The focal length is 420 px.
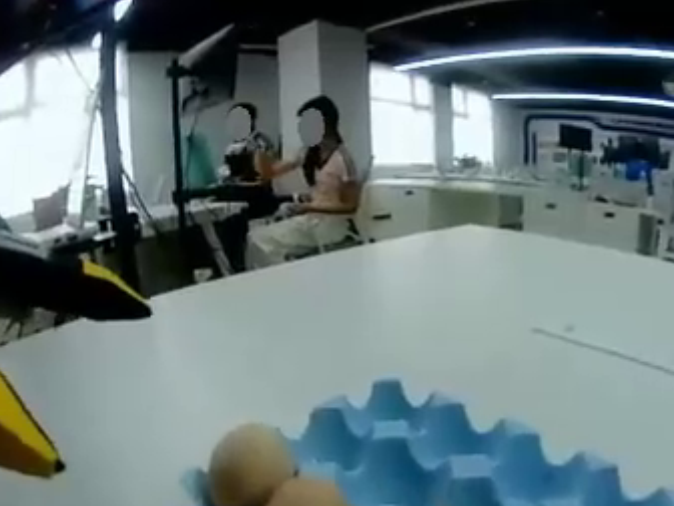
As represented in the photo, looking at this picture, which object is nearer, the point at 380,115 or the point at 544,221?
the point at 544,221

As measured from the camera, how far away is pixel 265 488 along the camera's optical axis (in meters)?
0.150

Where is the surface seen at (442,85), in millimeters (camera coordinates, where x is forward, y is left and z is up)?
(5819, -1519, 2551)

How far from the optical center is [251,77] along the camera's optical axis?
192.41 inches

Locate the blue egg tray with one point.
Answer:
[544, 496]

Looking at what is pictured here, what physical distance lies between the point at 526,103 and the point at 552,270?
21.130ft

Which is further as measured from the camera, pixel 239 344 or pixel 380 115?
pixel 380 115

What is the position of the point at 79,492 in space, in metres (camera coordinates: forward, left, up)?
(0.186, 0.157, -0.134)

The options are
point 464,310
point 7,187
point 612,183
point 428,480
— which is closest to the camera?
point 428,480

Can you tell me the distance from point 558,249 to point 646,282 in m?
0.235

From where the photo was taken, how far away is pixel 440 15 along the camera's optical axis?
158.90 inches

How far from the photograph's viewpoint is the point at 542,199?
7.954 ft

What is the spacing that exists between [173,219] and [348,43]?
129.55 inches

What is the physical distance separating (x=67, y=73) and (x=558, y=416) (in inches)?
189.96

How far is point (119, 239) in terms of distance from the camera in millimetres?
714

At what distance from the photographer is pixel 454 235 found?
3.075ft

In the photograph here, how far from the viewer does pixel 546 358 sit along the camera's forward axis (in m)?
0.334

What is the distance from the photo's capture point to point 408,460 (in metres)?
0.178
